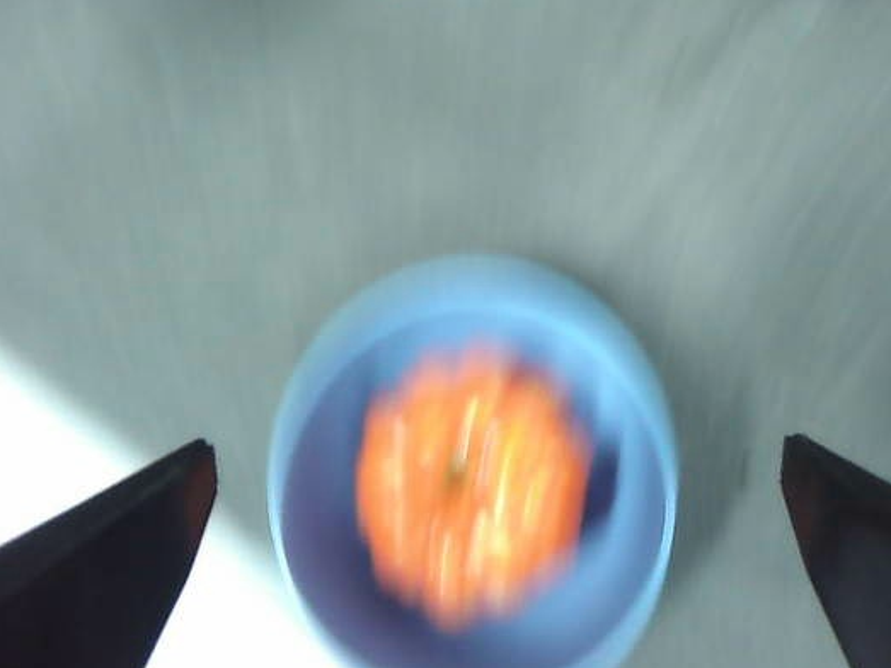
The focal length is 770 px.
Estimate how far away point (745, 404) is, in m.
0.30
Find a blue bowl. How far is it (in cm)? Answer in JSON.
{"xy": [576, 631], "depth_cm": 26.3}
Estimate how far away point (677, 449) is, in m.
0.30
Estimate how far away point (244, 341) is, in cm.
33.1
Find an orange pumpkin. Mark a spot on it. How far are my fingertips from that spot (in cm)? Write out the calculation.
Where the fingertips would meet: pixel (503, 463), depth ~ 12.3 cm
Orange pumpkin: pixel (474, 459), depth ~ 25.4 cm
Forward = object depth - fingertip depth = 25.4 - 12.3 = 13.1 cm
Right of the fingertips ~ -0.9 cm
Down from the fingertips ~ 3.0 cm
Distance = sqrt(forward**2 + right**2 + down**2) = sqrt(13.1**2 + (-0.9)**2 + 3.0**2) = 13.5 cm
